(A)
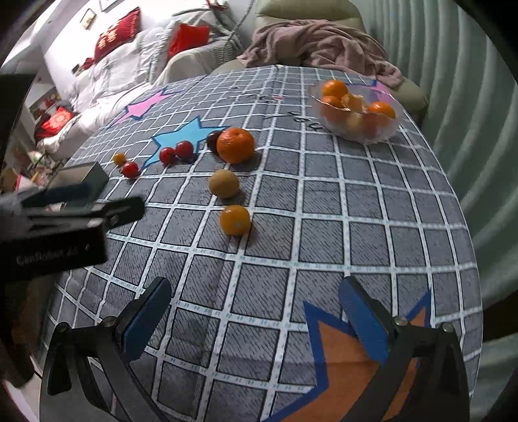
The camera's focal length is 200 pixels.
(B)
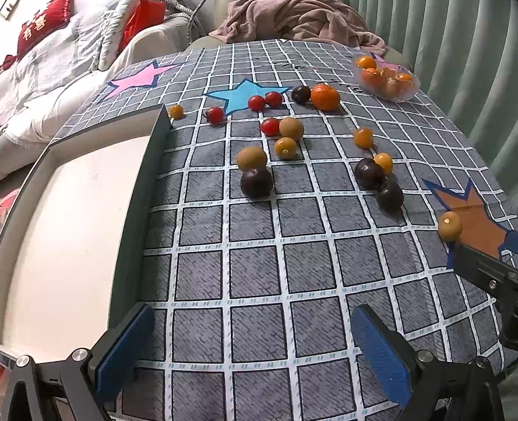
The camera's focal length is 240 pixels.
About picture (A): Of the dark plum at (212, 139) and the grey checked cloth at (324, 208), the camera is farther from the dark plum.
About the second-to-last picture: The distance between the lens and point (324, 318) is 11.1 cm.
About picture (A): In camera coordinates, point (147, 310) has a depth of 8.0 cm.
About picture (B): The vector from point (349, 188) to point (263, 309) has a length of 13.1 cm.
